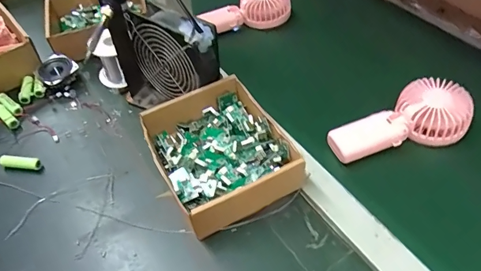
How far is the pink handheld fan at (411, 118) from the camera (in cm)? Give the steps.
Opposite edges: (327, 133), (473, 106)
Real span ≈ 18.4 cm
Span in the image = √((473 − 327)² + (133 − 106)²) = 148 px
Focal length ≈ 390 px
Depth = focal length × real span / span in the image = 390 × 18.4 / 148 = 48.5 cm
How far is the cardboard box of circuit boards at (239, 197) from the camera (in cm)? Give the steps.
Opposite edges: (191, 91), (256, 211)
Real span ≈ 16.4 cm
Span in the image = √((256 − 191)² + (211 − 91)²) = 136 px
Depth = focal length × real span / span in the image = 390 × 16.4 / 136 = 47.0 cm
